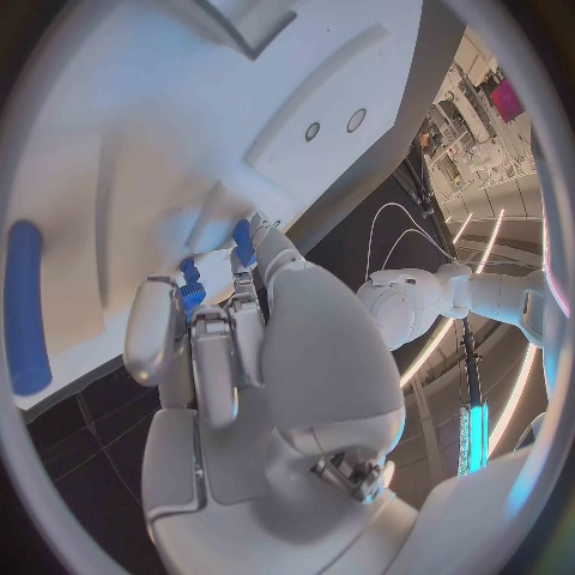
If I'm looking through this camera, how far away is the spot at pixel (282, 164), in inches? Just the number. 3.9
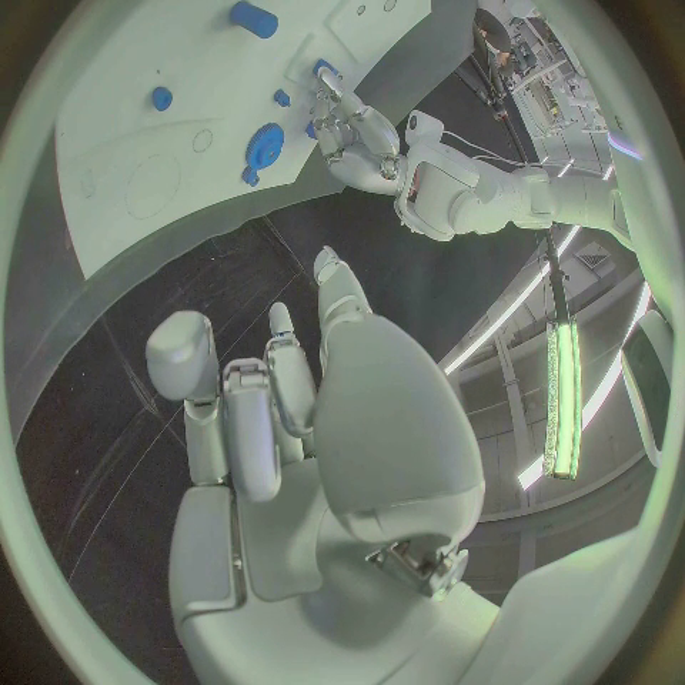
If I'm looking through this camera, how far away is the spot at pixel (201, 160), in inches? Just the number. 5.7
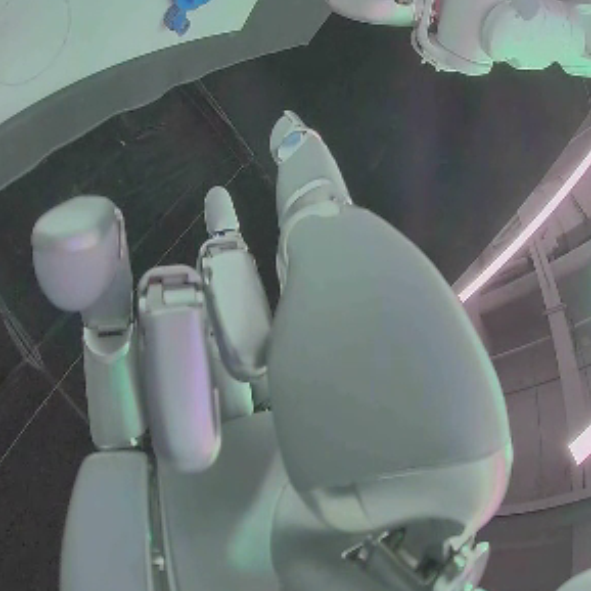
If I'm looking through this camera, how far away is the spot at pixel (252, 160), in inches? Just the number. 34.7
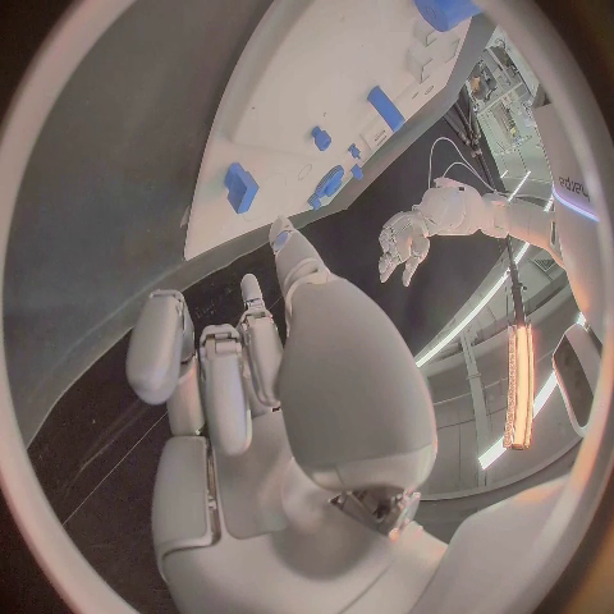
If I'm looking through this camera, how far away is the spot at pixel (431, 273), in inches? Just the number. 37.9
